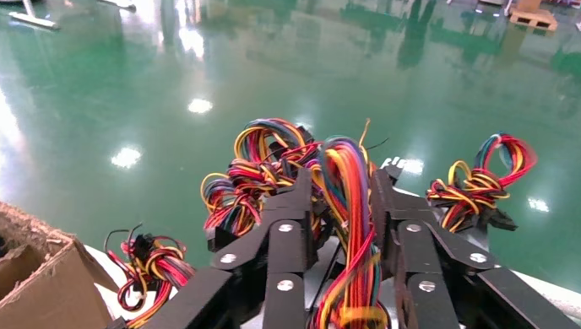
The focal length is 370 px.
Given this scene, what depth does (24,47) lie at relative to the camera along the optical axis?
2774mm

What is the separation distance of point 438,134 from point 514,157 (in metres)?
2.200

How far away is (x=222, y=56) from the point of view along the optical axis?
9.674 ft

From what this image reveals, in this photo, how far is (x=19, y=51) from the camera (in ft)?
8.932

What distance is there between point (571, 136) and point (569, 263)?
127.3cm

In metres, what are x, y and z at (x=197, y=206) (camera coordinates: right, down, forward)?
(-0.410, 0.186, 1.665)

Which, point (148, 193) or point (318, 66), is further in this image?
point (318, 66)

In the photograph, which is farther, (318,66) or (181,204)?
(318,66)

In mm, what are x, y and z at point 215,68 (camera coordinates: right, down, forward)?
(-540, -701, 2768)

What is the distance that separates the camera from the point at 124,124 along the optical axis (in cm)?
211.8

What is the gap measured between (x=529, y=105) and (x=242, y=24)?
2.627 meters

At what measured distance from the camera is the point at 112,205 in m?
1.641

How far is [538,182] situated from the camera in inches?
80.25

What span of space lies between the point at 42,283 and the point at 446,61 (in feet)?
11.752

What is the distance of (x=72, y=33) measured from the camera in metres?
3.037

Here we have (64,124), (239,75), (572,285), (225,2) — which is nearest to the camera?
(572,285)

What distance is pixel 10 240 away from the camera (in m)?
0.413

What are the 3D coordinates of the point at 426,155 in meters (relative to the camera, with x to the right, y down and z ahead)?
(0.834, -0.055, 2.207)

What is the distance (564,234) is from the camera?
1725 millimetres

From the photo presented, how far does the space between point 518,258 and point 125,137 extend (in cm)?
205.4

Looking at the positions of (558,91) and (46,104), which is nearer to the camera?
(46,104)

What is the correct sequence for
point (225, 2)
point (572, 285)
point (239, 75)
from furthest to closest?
point (225, 2) → point (239, 75) → point (572, 285)

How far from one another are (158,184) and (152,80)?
1055mm
